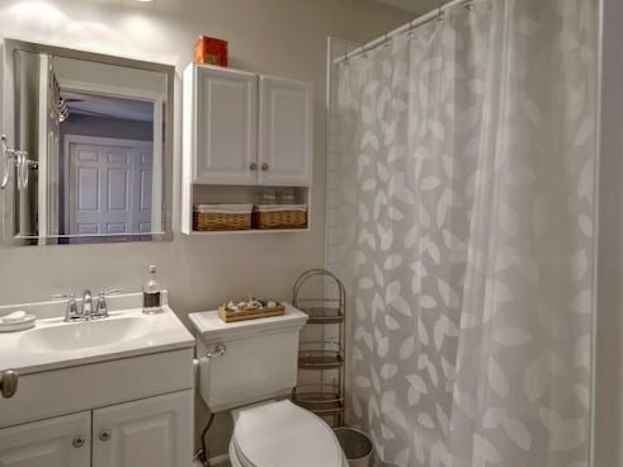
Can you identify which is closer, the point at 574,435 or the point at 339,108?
the point at 574,435

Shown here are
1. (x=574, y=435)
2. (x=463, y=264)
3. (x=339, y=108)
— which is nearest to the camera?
(x=574, y=435)

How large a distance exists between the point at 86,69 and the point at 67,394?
126cm

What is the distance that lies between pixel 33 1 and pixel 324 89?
134 cm

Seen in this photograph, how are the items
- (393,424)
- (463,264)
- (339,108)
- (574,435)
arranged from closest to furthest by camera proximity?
(574,435)
(463,264)
(393,424)
(339,108)

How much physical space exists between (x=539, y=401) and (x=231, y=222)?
1.30 m

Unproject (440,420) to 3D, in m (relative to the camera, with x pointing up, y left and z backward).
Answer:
(-0.73, -0.50, -1.63)

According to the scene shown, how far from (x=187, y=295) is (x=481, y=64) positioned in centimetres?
152

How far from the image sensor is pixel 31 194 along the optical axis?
5.06 ft

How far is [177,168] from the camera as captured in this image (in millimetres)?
1832

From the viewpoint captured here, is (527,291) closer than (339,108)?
Yes

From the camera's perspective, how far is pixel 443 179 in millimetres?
1605

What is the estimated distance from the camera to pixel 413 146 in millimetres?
1747

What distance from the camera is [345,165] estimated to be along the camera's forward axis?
2.18 meters

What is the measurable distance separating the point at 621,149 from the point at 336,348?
1.94 metres

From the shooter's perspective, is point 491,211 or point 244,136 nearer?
point 491,211

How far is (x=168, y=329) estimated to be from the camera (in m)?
1.52

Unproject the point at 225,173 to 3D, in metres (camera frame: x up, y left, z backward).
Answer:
(0.26, 0.38, -1.78)

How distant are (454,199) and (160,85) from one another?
1.33 m

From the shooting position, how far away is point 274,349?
1801 mm

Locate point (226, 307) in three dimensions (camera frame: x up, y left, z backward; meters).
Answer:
(-0.33, 0.38, -1.77)

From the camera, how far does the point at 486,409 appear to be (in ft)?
4.32

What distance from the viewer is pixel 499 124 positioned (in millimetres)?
1313
